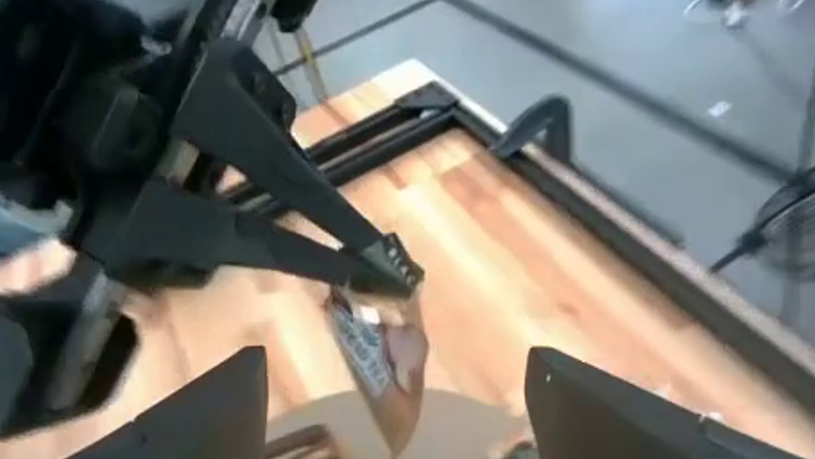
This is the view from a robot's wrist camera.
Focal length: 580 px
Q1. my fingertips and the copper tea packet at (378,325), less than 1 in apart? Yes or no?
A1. No.

